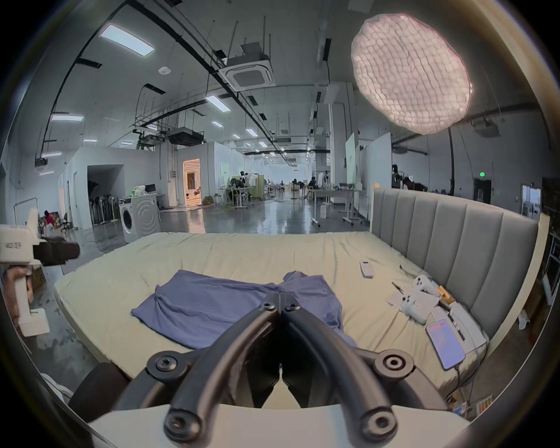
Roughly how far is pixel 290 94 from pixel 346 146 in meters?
4.330

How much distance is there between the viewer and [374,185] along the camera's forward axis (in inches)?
43.63

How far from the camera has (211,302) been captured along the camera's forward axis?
483 mm

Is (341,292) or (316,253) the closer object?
(341,292)

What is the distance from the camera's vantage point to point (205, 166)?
7.081 metres

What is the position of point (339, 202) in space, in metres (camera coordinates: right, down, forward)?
(2.268, -0.833, 6.032)

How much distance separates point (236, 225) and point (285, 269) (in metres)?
3.136

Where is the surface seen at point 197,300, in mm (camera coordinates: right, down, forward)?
(-284, 262, 483)

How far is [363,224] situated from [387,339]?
3.393 metres

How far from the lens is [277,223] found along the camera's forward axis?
3703 mm

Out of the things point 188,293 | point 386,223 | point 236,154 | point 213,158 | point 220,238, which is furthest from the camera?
point 236,154

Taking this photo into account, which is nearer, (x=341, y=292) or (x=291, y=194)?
(x=341, y=292)

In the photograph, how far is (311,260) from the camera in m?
0.789

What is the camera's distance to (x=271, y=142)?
7.626 metres

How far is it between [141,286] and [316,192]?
3.160 meters

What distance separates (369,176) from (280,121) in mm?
6462

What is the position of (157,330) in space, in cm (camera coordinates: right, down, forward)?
(-35.3, 30.6, 32.2)

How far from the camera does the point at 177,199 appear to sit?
293.44 inches

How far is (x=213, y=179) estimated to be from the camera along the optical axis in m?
7.187

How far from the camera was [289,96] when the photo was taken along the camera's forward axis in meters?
6.192

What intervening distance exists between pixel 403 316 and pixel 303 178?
789.7 centimetres

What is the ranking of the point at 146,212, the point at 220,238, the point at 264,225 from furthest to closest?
the point at 264,225 > the point at 146,212 > the point at 220,238

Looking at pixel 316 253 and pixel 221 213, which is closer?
pixel 316 253
